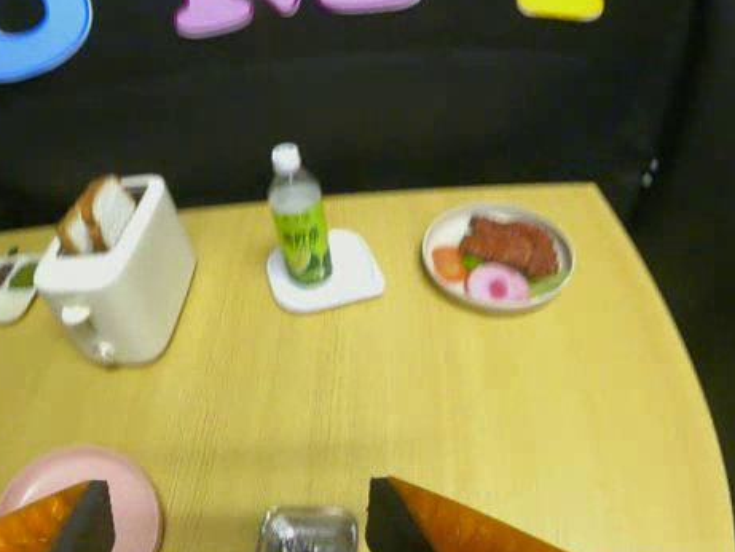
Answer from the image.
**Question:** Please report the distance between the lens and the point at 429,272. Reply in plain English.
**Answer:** 0.649 metres from the camera.

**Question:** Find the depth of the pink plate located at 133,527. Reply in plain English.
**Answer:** 0.417 metres, roughly.

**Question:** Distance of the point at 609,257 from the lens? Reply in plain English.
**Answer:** Somewhere near 0.702 metres.

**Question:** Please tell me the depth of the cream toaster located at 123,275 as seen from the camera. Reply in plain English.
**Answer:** It's about 0.504 metres away.

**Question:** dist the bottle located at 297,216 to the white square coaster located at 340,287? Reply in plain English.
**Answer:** approx 0.133 metres

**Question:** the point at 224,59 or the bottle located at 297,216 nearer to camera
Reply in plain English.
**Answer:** The bottle located at 297,216 is in front.

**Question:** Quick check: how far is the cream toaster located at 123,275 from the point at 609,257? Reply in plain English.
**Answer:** Approximately 0.640 metres.

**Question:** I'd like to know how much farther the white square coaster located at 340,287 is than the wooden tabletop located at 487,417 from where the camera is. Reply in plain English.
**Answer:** by 0.144 metres

